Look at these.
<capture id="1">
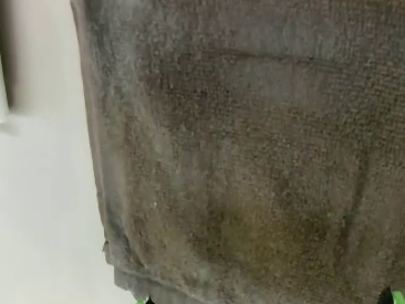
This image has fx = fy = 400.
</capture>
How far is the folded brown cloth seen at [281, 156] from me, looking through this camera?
approx. 14.8 cm
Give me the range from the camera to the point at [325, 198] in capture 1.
approx. 14.6 cm
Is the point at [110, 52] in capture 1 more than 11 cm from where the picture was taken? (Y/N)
Y
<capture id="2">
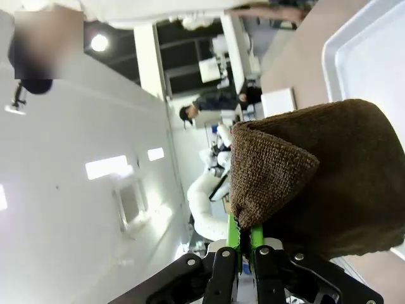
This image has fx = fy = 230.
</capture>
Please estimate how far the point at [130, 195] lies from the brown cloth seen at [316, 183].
approx. 328.2 cm
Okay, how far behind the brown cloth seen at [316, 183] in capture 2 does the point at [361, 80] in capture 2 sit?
approx. 19.1 cm
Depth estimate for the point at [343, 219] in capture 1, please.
approx. 14.5 cm
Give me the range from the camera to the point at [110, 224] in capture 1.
approx. 20.0 cm
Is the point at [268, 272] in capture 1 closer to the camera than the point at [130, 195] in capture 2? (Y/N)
Y
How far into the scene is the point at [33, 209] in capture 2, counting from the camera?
approx. 149.3 cm
